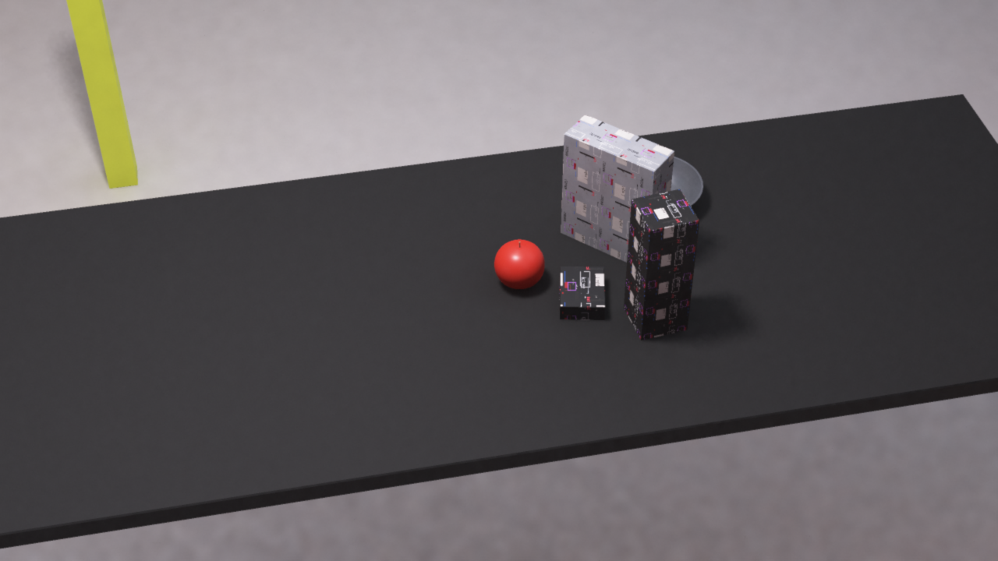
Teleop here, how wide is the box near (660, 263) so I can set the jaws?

0.3ft

